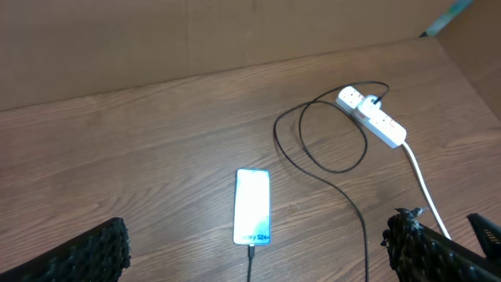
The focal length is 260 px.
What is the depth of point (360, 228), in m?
0.576
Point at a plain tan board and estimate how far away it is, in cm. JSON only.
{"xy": [84, 47], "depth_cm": 48.2}
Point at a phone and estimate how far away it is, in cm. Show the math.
Position in the image: (253, 220)
Opposite edges: (252, 169), (252, 244)
Size in the image = 244 − 169 = 75 px
Physical size ≈ 15.7 cm
Distance from the camera = focal length × physical size / size in the image = 260 × 15.7 / 75 = 54.4 cm
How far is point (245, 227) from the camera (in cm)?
52.6
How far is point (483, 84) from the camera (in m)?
0.821
